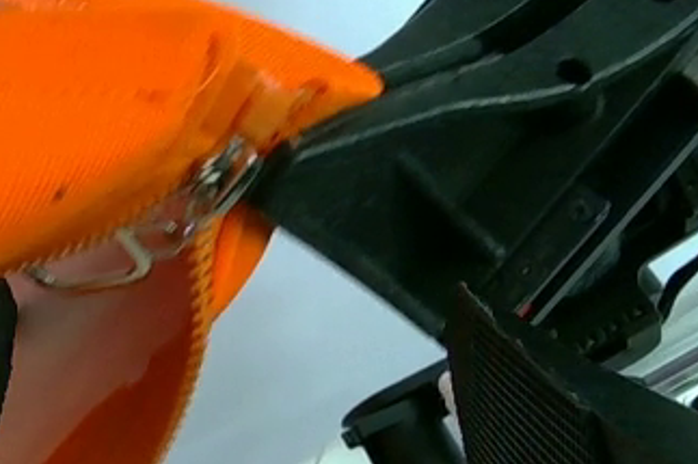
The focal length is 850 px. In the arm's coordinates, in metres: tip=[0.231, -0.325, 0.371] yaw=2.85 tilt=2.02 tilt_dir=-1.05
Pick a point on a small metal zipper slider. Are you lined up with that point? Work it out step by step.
Small metal zipper slider: pixel (223, 180)
Spot straight below the gripper: (59, 406)
Gap right in the image ≈ -0.017 m (measured in the arm's xy plane; from this camera angle, the point appears right of the landing spot)
Gap up in the image ≈ -0.018 m (measured in the arm's xy plane; from this camera angle, the point appears above the landing spot)
Image right, in the arm's axes = (cos(yaw), sin(yaw)) = (cos(2.85), sin(2.85)) = (-0.958, 0.287)
Image up, in the arm's axes = (-sin(yaw), cos(yaw)) = (-0.287, -0.958)
Move = gap right · image right + gap up · image up = -0.017 · (-0.958, 0.287) + (-0.018) · (-0.287, -0.958) = (0.021, 0.012) m
Target = tip + move = (0.231, -0.325) + (0.021, 0.012) = (0.252, -0.313) m
Length of the move = √(0.021² + 0.012²) = 0.024 m
Lined up (within 0.02 m)? 0.024 ≥ 0.02, so no
